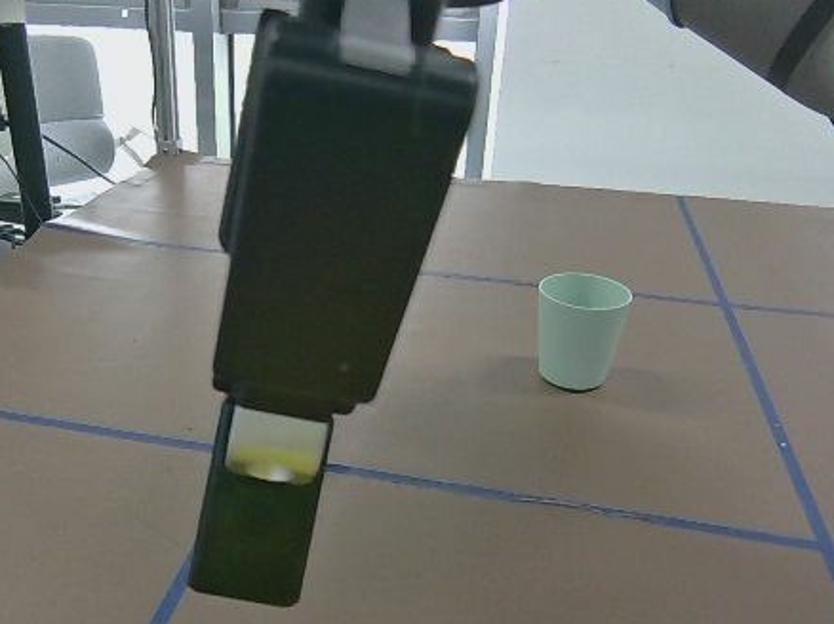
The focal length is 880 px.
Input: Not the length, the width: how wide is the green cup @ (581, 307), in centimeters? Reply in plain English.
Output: To grasp the green cup @ (581, 307), the gripper must open about 6.7 centimeters.
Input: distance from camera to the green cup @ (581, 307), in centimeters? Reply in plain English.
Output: The camera is separated from the green cup @ (581, 307) by 79.2 centimeters.
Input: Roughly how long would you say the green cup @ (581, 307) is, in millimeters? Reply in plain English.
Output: Judging from the image, the green cup @ (581, 307) is about 105 millimeters long.
